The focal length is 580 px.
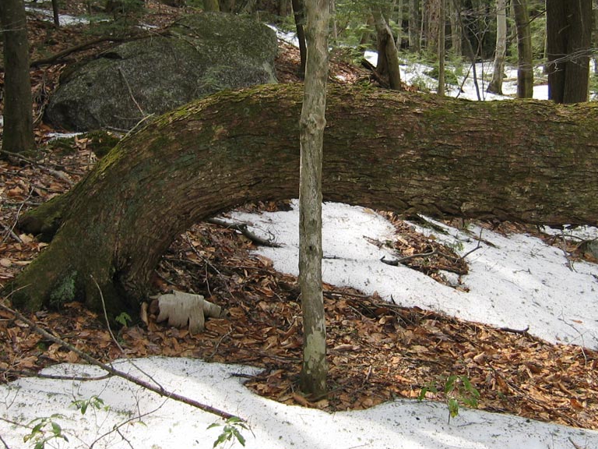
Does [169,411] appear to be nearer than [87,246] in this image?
Yes

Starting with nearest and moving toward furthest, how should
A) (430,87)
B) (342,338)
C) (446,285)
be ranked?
(342,338), (446,285), (430,87)

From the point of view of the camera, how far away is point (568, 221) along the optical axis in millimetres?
3615

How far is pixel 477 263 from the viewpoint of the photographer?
20.8 ft

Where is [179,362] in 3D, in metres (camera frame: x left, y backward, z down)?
(0.75, -3.74, 0.87)

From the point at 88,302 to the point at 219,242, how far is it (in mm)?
1618

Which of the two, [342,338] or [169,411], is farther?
[342,338]

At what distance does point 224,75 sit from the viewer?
7461 millimetres

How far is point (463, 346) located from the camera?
4.66m

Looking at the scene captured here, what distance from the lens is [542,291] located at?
6.02 m

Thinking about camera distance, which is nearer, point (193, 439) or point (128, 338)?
point (193, 439)

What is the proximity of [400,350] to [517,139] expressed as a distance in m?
1.83

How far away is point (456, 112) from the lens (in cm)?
377

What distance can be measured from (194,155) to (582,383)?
11.2 feet

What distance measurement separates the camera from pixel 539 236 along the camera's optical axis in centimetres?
780

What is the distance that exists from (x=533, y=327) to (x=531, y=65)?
20.9ft

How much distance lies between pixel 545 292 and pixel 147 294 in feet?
13.5

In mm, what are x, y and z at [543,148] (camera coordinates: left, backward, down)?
(-1576, -3598, -489)

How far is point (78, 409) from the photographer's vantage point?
3.09m

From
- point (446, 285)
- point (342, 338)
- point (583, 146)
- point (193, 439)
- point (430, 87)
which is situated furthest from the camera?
point (430, 87)

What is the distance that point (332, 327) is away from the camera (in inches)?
182

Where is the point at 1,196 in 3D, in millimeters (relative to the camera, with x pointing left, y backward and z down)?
(2414, -4893, -229)

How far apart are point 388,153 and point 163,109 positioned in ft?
13.7
